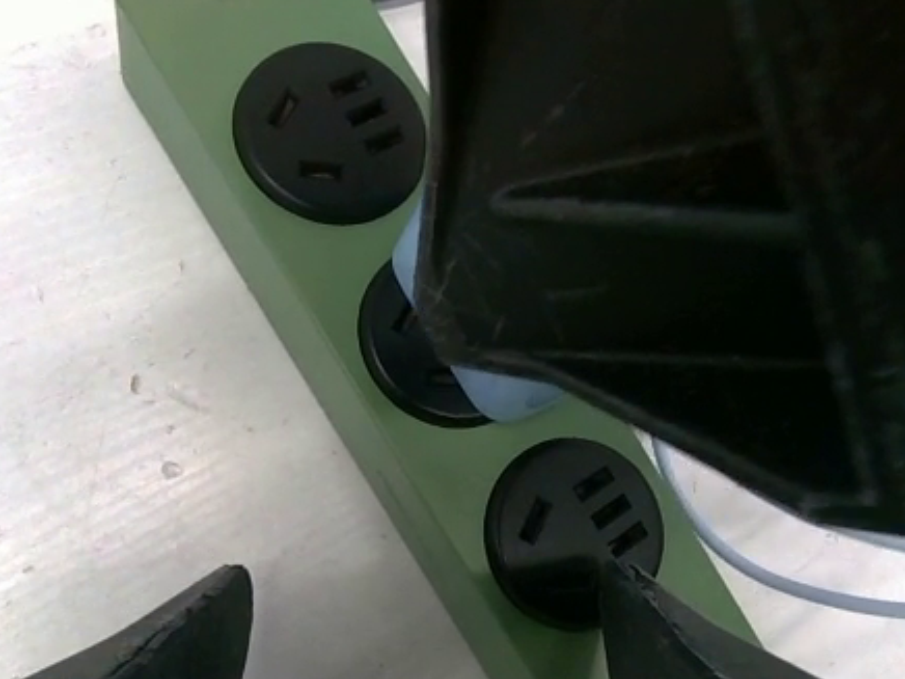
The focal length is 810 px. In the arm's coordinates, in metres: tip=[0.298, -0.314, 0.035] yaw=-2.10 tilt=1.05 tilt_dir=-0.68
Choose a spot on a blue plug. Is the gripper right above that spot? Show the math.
Blue plug: pixel (503, 397)
Spot straight below the gripper: (400, 583)
Offset right in the image ≈ 0.010 m
Offset up in the image ≈ 0.031 m
Image right, in the arm's axes = (cos(yaw), sin(yaw)) = (cos(-2.10), sin(-2.10)) = (-0.505, -0.863)
Image up, in the arm's axes = (-sin(yaw), cos(yaw)) = (0.863, -0.505)
Move = offset right × image right + offset up × image up = 0.010 × (-0.505, -0.863) + 0.031 × (0.863, -0.505) = (0.022, -0.024) m
Target = tip + move = (0.298, -0.314) + (0.022, -0.024) = (0.320, -0.338) m
Distance to move = √(0.022² + (-0.024)²) = 0.033 m
Lined up (within 0.02 m)? 0.033 ≥ 0.02, so no
